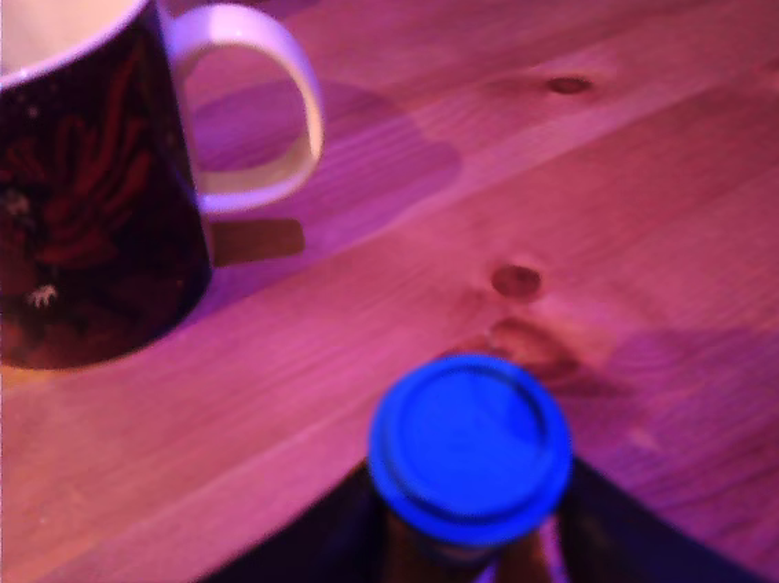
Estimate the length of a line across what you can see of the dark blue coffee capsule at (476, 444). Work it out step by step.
Physical size ≈ 3.1 cm
Endpoints: (403, 518), (537, 383)
Size in the image = √((537 − 403)² + (518 − 383)²) = 190 px
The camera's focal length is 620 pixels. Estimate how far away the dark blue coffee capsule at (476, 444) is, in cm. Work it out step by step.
Depth = focal length × physical size / size in the image = 620 × 3.1 / 190 = 10.1 cm
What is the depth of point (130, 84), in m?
0.115
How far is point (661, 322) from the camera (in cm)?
17.9
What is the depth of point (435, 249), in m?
0.189
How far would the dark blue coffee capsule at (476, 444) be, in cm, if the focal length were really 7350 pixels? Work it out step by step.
Depth = focal length × physical size / size in the image = 7350 × 3.1 / 190 = 119.9 cm
